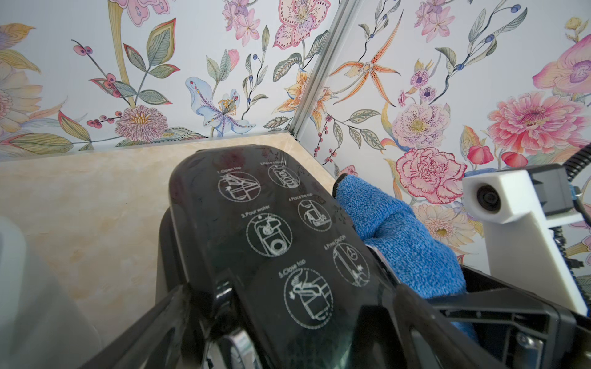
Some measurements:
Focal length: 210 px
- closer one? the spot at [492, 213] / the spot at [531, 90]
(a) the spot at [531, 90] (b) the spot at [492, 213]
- b
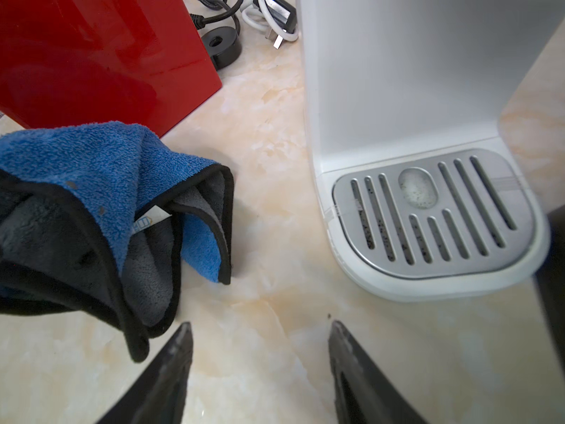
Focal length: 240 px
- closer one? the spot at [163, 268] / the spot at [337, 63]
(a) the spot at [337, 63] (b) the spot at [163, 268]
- a
